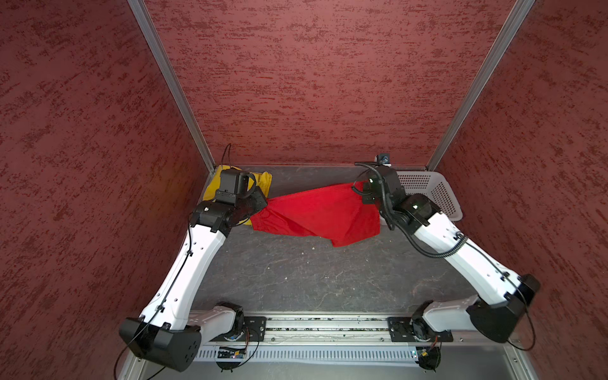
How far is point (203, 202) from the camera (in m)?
0.496
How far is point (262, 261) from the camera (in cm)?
90.4
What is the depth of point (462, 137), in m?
1.036
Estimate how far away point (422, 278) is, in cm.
87.2
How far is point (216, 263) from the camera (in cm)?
90.0
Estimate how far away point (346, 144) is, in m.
1.159
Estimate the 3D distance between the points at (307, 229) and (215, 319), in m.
0.404
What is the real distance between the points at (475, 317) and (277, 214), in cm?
59.2
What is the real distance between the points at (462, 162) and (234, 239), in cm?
106.4
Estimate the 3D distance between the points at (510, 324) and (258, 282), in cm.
72.0
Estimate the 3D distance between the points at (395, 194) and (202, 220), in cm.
42.7
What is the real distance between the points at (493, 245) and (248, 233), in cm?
95.3
